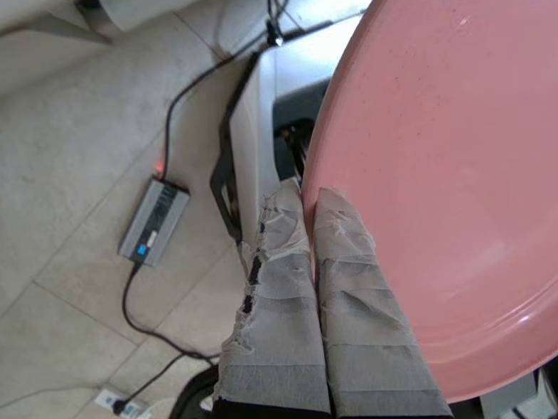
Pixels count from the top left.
Depth reading at the plate near (523,168) in cm?
Answer:
about 17.8 centimeters
Pick the farther one: the point at (544,249) or the point at (469,85).
Answer:
the point at (544,249)
I want to know how far the point at (31,267) is from the point at (23,372). Answer in cm.
Answer:
about 30.7 centimeters
Can you tell how much farther the camera is from the point at (38,240) than from the point at (455,46) in cm?
Answer:
about 96.4 centimeters
Can you tell how far the point at (23,372) is from the camera in cm?
Answer:
about 118.6 centimeters
